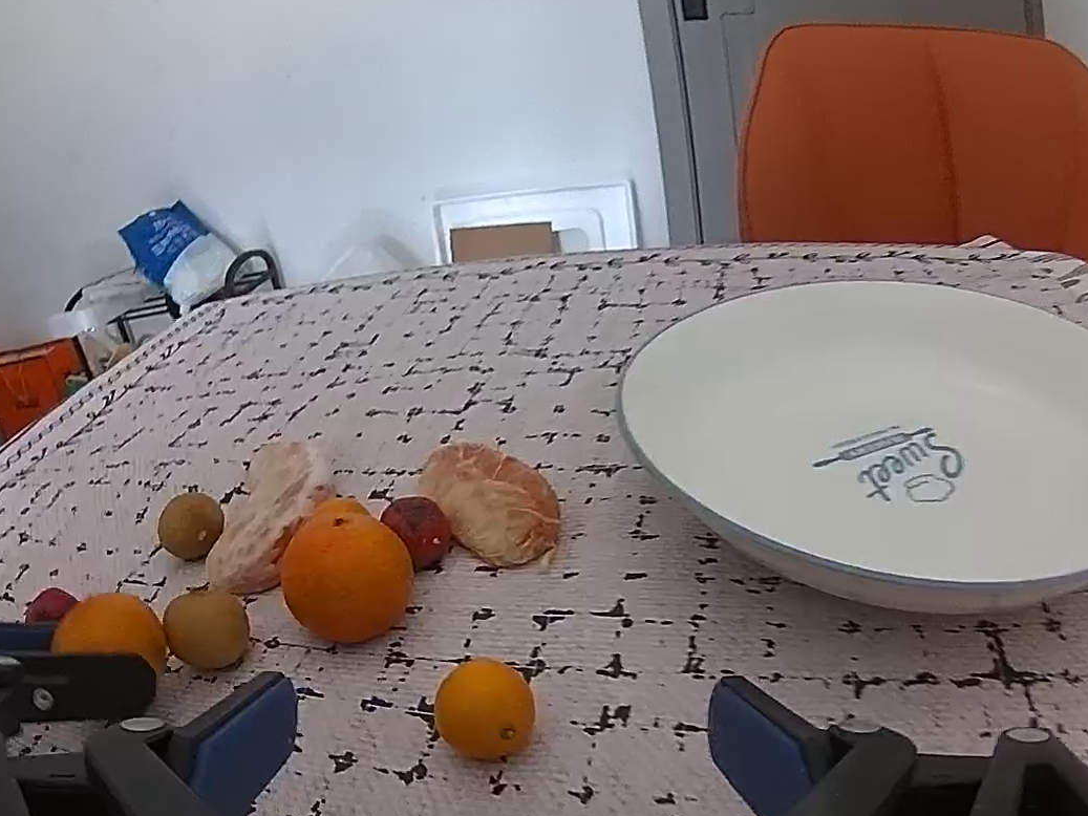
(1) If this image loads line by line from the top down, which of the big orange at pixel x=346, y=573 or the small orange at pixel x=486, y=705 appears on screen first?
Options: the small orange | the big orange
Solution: the big orange
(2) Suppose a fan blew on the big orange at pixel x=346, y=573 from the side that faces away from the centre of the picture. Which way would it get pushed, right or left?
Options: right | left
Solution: right
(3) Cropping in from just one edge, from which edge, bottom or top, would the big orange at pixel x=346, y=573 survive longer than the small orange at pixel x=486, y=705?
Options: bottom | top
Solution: bottom
